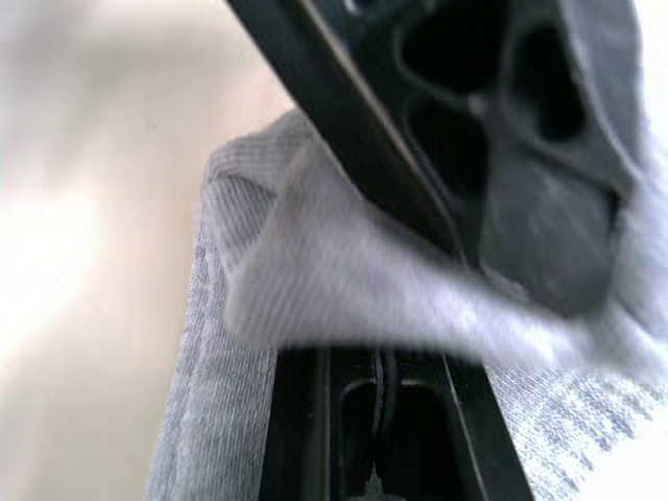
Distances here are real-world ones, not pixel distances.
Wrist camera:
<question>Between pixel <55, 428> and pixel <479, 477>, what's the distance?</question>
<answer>3.7 in</answer>
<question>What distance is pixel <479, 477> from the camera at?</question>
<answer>2.0 in</answer>
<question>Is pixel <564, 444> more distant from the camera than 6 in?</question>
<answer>no</answer>
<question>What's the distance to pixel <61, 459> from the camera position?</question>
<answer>3.6 in</answer>
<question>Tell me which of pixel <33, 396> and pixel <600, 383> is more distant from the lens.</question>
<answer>pixel <33, 396></answer>
